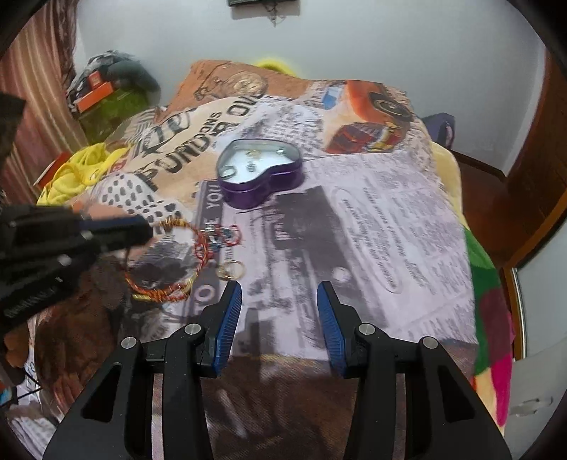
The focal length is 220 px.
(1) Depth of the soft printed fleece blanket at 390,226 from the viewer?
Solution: Around 19.1 cm.
